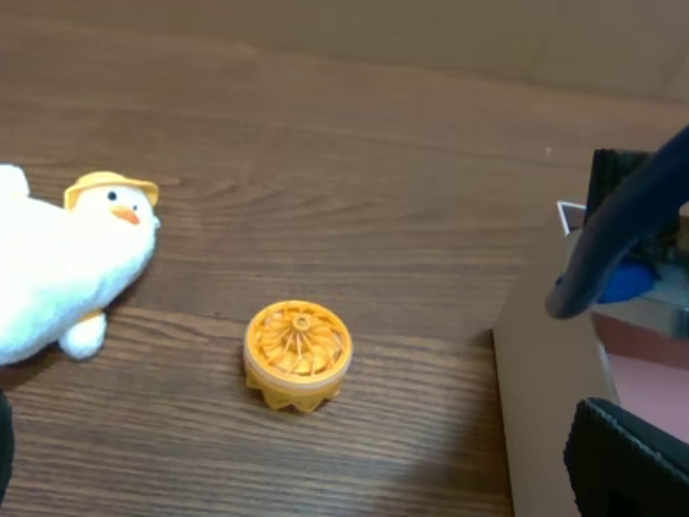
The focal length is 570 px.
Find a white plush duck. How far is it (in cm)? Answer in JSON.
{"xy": [4, 271], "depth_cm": 23.6}
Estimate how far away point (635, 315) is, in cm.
16.6
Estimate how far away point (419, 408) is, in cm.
27.9
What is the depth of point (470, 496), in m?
0.25
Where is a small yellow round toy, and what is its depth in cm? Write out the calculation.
Location: (297, 336)
Endpoints: (298, 301), (298, 410)
Size in the image = 410 - 301 = 109 px
True size ≈ 5.4 cm
Distance from the camera = focal length · true size / size in the image = 570 · 5.4 / 109 = 28.2 cm
